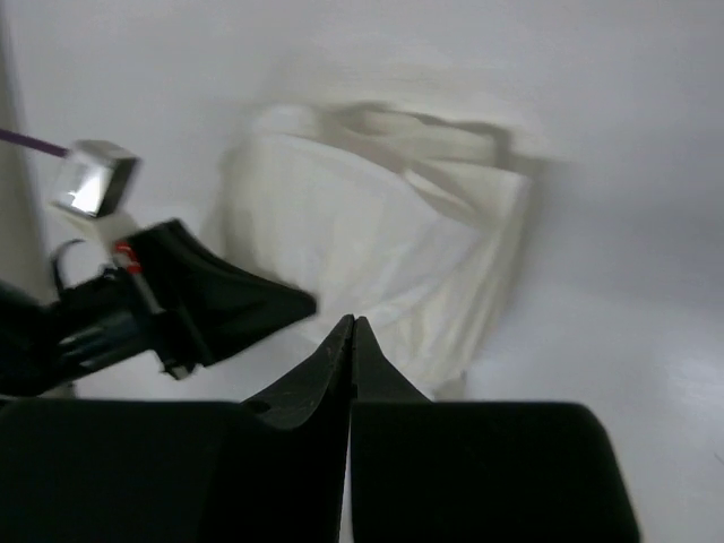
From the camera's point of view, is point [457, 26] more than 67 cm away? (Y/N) N
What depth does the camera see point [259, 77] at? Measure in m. 0.363 m
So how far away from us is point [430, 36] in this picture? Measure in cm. 30.7 cm
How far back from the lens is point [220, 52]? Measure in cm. 37.0 cm
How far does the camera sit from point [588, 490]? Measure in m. 0.030 m
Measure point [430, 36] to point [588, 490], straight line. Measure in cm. 32.9 cm
